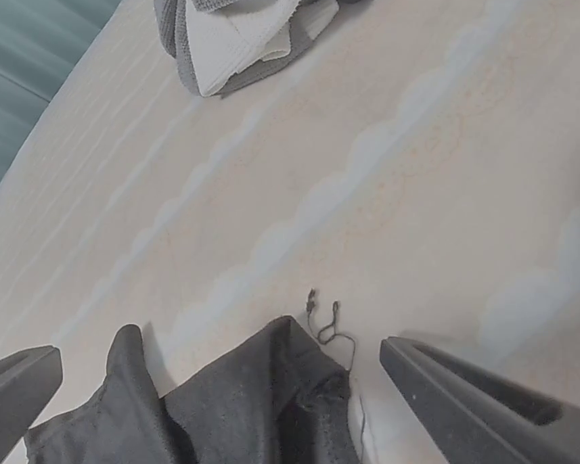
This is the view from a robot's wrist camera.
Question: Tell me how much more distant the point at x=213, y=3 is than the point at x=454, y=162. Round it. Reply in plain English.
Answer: The offset in depth of the point at x=213, y=3 relative to the point at x=454, y=162 is 4 centimetres.

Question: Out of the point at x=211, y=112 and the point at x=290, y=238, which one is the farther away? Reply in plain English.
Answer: Of the point at x=211, y=112 and the point at x=290, y=238, the one farther from the camera is the point at x=211, y=112.

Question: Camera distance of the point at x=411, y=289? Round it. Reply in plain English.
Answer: Measured from the camera, the point at x=411, y=289 is 11 centimetres away.

